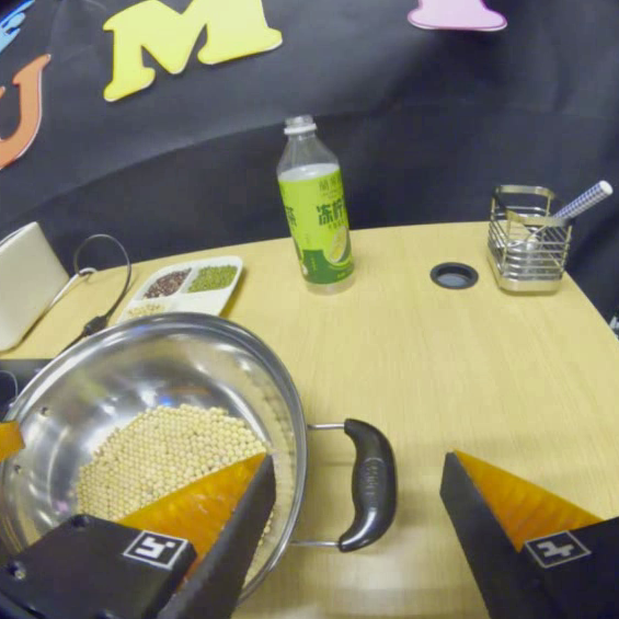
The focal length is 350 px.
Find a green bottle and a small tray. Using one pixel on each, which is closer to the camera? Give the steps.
Green bottle: at (310, 171), depth ≈ 30.0 cm
Small tray: at (207, 299), depth ≈ 39.1 cm
Depths: 30.0 < 39.1
Answer: green bottle
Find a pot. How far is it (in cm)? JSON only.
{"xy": [169, 359], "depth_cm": 25.7}
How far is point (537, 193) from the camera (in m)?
0.353
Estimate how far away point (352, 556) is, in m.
0.168
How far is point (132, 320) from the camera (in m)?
0.255
